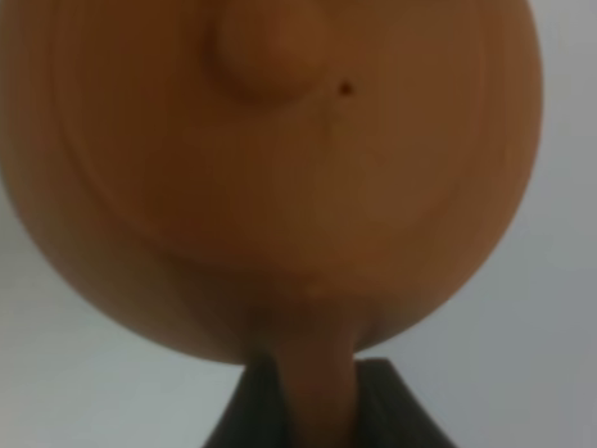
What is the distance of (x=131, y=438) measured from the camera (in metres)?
0.273

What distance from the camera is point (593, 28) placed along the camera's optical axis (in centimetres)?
26.6

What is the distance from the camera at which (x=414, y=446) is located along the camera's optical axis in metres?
0.090

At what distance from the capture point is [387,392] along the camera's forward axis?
0.103 m

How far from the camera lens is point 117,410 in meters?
0.257

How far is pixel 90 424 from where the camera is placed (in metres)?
0.247

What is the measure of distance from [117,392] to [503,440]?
0.512 ft

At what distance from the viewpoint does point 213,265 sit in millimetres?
131

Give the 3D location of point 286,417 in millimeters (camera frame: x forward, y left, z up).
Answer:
(103, 2, -25)

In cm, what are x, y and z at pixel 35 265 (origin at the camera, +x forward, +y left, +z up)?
(19.4, 6.5, -1.0)

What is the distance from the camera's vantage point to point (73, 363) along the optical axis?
0.739 ft

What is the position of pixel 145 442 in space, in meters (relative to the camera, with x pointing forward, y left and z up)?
(0.283, 0.055, -0.078)

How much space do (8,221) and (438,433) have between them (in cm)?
12.4

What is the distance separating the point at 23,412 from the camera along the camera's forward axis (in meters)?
0.217
